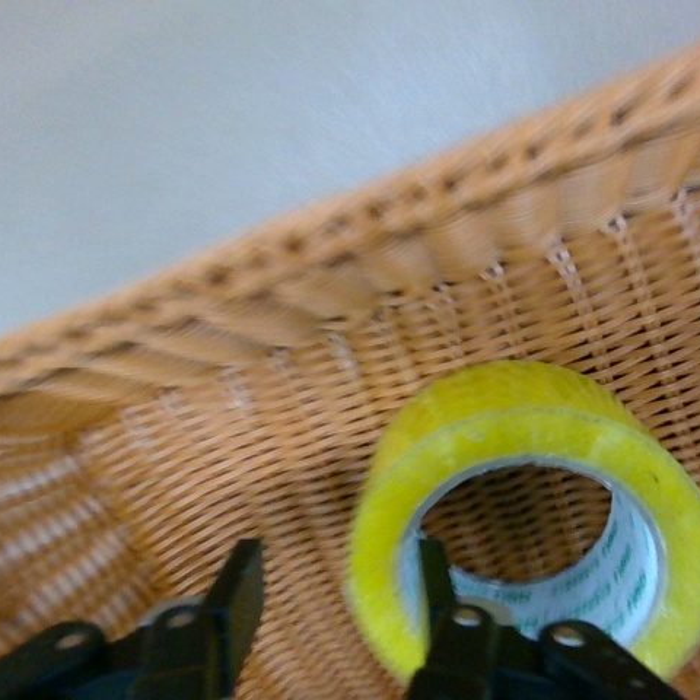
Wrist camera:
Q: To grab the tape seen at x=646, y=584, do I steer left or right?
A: right
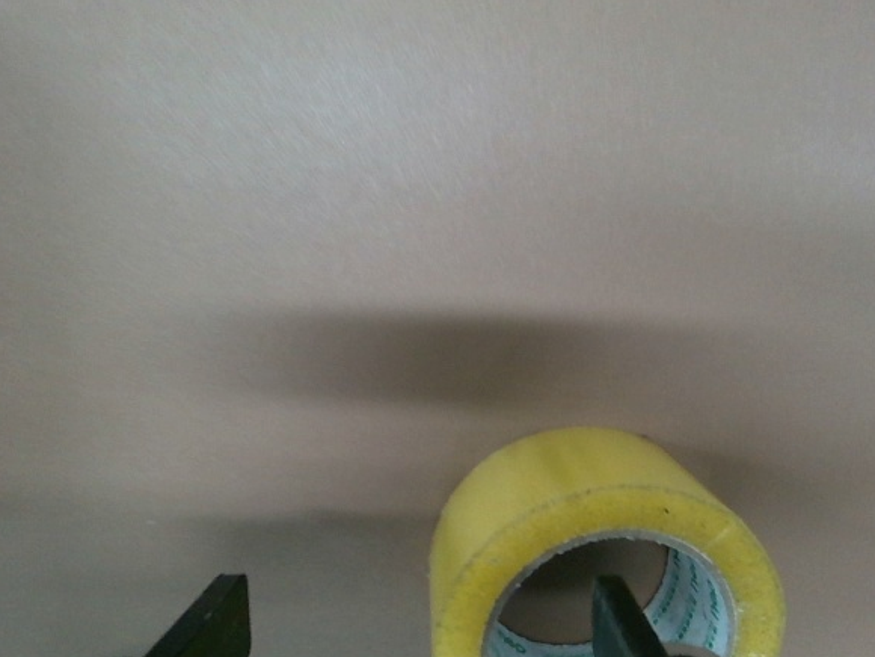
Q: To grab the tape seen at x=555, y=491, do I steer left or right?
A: right
